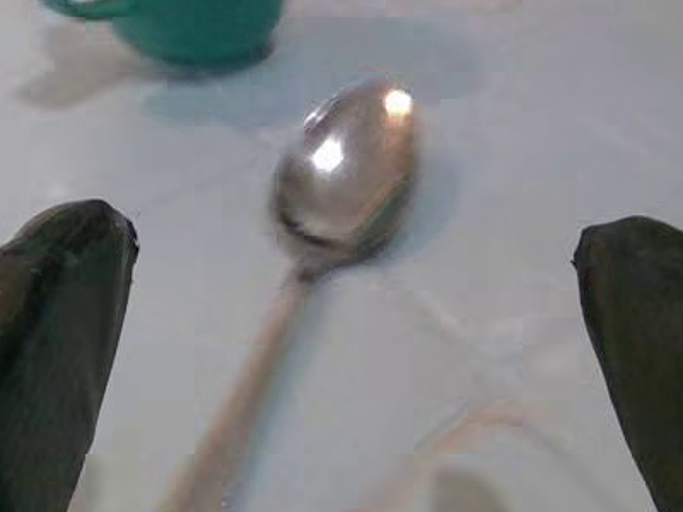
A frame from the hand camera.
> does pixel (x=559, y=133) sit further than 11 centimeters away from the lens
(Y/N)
Y
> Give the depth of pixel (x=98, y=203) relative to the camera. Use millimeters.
Looks like 93 millimeters.
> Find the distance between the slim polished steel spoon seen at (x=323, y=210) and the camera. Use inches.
7.2 inches, roughly.
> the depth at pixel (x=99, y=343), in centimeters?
I'd say 8.7 centimeters.
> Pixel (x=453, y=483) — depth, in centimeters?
Its depth is about 13.7 centimeters.
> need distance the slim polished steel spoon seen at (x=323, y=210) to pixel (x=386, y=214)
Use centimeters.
Estimated: 1.7 centimeters.
